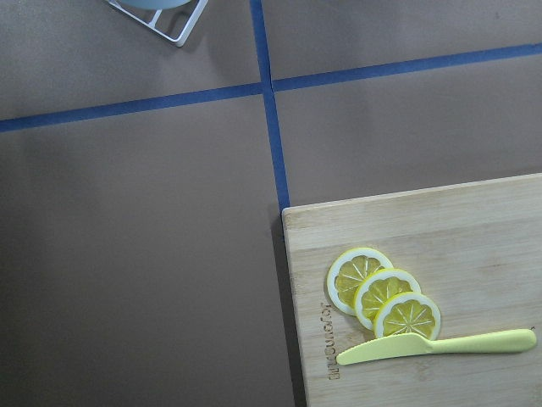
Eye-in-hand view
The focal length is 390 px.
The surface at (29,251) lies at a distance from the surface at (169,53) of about 21.6 centimeters.
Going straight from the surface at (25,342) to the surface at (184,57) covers 29.4 centimeters.
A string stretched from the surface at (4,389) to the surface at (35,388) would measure 2.8 centimeters.
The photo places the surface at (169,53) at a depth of 34.3 centimeters.
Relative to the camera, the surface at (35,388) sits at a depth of 35.9 centimeters.
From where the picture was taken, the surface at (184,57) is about 34.4 centimeters away.
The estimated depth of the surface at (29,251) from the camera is 35.2 centimeters.
